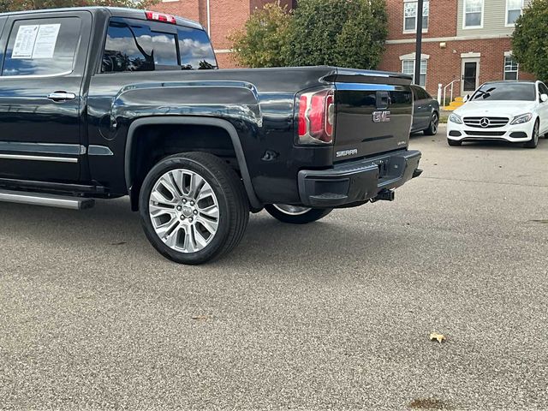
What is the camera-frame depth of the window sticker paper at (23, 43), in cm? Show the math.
Edges: (29, 25), (20, 58)
Actual size parallel to the image plane ~ 32.2 cm
Apparent size = sqrt((29 - 20)**2 + (58 - 25)**2) = 34 px
Focal length ~ 600 px
Depth = focal length * actual size / apparent size = 600 * 32.2 / 34 = 568.2 cm
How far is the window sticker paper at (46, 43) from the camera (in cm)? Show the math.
Edges: (50, 23), (42, 58)
Actual size parallel to the image plane ~ 32.2 cm
Apparent size = sqrt((50 - 42)**2 + (58 - 23)**2) = 36 px
Depth = focal length * actual size / apparent size = 600 * 32.2 / 36 = 536.7 cm
